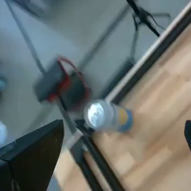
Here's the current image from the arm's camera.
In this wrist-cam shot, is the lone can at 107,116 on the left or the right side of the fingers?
left
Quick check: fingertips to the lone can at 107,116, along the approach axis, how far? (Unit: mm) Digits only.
220
